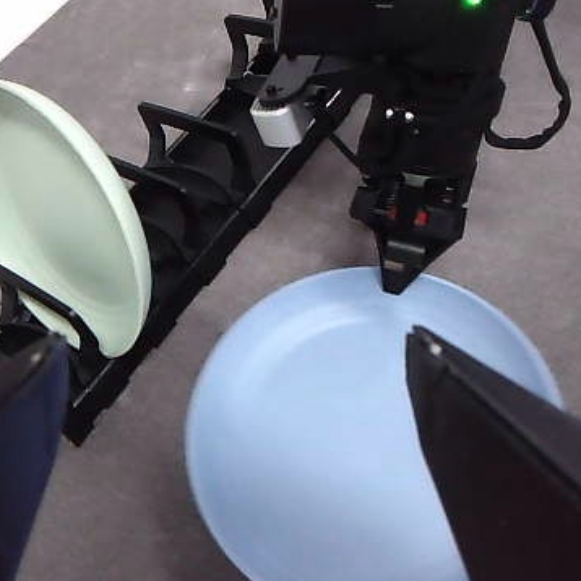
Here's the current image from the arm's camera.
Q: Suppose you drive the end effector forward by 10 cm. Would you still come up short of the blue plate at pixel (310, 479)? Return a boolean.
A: True
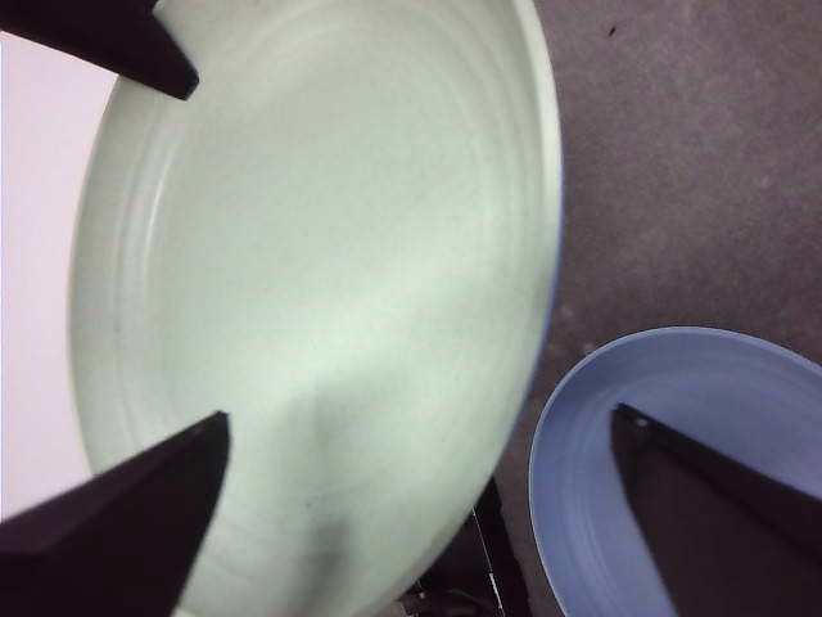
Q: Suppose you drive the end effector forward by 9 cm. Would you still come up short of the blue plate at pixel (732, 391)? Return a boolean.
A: True
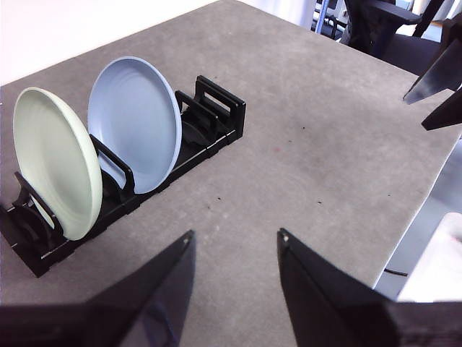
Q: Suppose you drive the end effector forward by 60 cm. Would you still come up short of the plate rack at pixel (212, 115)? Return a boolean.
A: False
